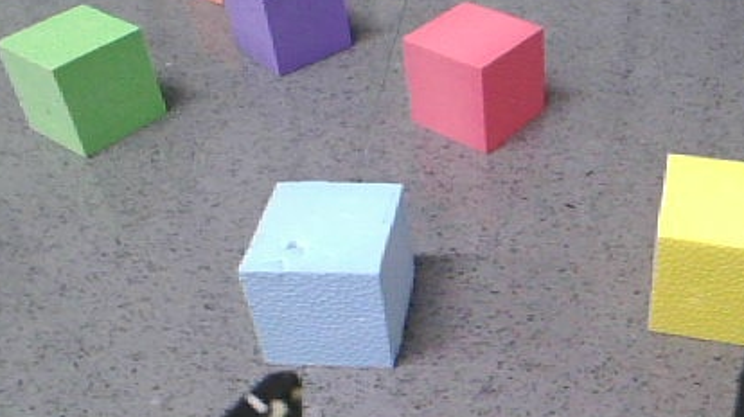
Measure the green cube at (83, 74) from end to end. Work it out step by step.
Actual size ≈ 8.6 cm
Edges: (56, 14), (113, 142)
Apparent size = sqrt((113 - 56)^2 + (142 - 14)^2) = 140 px
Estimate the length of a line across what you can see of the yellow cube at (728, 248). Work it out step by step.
Actual size ≈ 8.3 cm
Edges: (718, 341), (738, 162)
Apparent size = sqrt((738 - 718)^2 + (341 - 162)^2) = 180 px
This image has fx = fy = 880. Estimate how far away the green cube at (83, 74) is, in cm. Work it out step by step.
Distance = focal length * actual size / apparent size = 880 * 8.6 / 140 = 54.1 cm
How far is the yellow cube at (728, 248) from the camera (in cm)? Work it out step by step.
Distance = focal length * actual size / apparent size = 880 * 8.3 / 180 = 40.6 cm
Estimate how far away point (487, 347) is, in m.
0.411
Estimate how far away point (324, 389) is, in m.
0.395
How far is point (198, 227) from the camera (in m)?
0.485
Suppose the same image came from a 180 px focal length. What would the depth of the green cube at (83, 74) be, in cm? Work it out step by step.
Distance = focal length * actual size / apparent size = 180 * 8.6 / 140 = 11.1 cm
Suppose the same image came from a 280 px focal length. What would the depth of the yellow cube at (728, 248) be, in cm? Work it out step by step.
Distance = focal length * actual size / apparent size = 280 * 8.3 / 180 = 12.9 cm
